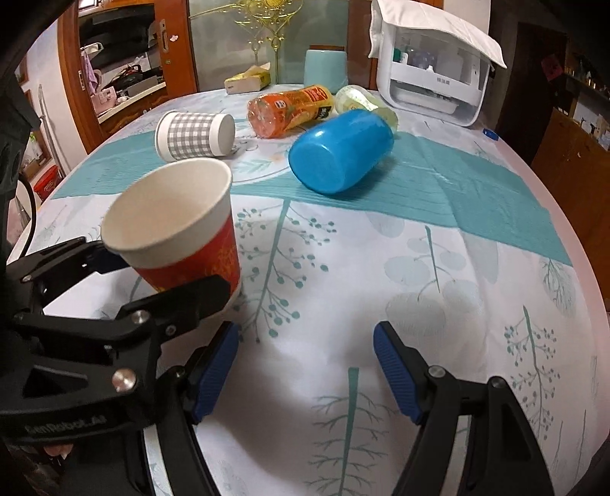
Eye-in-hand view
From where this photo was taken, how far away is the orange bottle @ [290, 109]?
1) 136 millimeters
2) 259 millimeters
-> 2
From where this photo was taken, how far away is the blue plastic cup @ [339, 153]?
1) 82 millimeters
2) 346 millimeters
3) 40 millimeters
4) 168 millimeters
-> 4
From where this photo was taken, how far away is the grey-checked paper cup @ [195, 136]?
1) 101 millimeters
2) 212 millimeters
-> 2
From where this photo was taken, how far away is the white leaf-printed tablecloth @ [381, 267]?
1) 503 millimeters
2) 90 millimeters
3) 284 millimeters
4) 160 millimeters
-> 4
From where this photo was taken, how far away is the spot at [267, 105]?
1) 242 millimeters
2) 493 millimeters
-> 1
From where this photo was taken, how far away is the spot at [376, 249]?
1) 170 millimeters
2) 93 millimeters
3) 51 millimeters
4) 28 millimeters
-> 1
